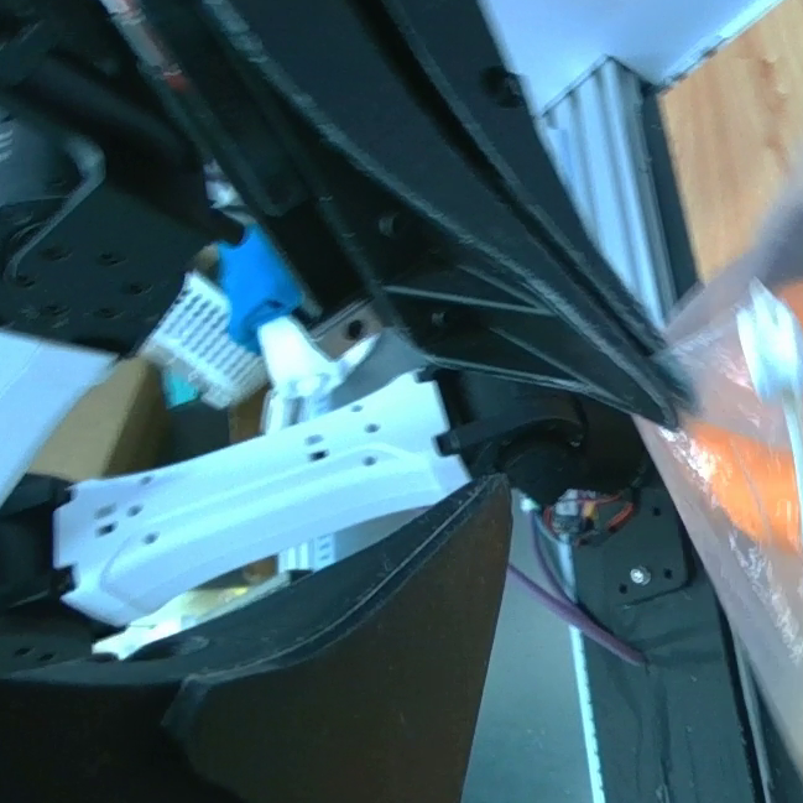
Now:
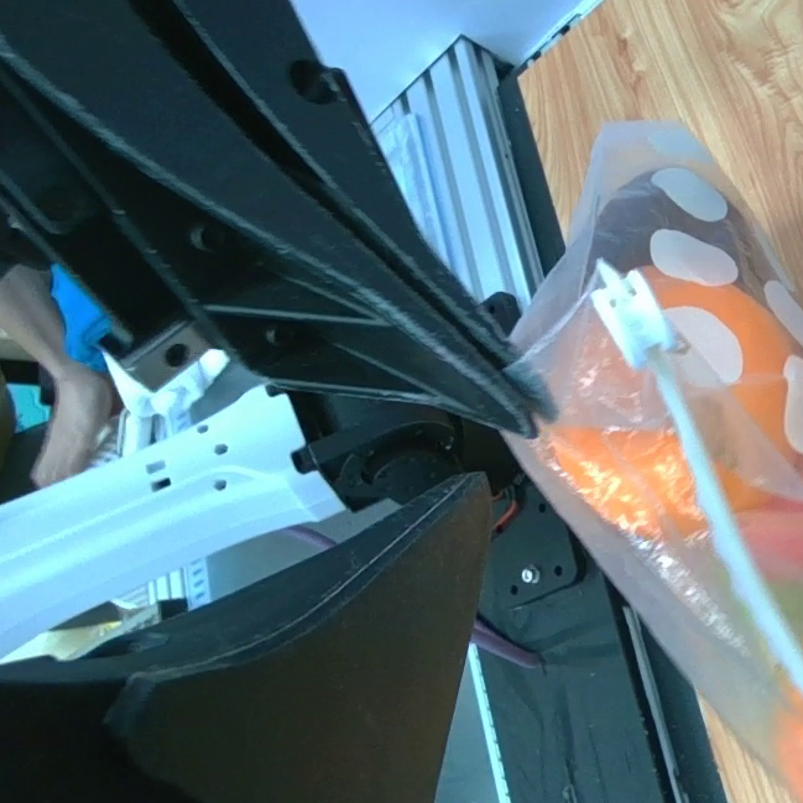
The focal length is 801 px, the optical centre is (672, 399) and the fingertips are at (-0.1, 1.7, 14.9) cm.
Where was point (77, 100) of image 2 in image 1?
[311, 99]
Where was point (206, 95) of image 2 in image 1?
[409, 97]
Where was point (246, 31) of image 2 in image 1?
[449, 40]
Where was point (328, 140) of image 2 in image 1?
[512, 140]
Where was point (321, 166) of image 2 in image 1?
[506, 164]
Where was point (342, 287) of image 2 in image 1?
[513, 277]
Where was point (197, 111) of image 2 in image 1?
[402, 112]
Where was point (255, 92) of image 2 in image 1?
[455, 94]
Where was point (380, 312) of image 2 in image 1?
[546, 302]
